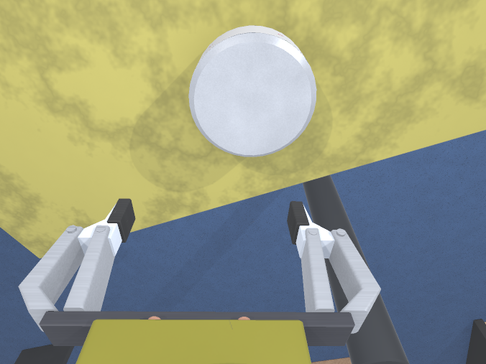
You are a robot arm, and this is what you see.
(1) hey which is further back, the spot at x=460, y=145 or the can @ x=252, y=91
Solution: Farther: the spot at x=460, y=145
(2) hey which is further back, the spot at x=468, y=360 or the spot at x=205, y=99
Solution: Farther: the spot at x=468, y=360
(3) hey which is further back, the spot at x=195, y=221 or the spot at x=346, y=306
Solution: Farther: the spot at x=195, y=221
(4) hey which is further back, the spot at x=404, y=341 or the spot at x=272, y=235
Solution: Farther: the spot at x=404, y=341
